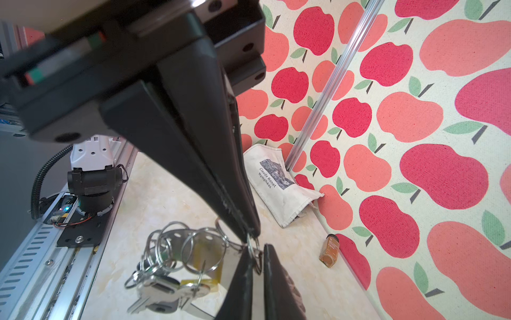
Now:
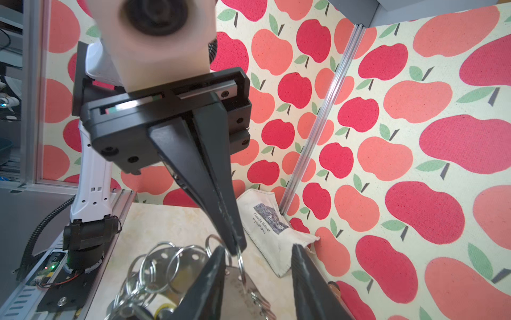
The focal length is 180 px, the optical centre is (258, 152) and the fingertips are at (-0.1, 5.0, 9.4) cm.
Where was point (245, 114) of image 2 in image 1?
[256, 38]
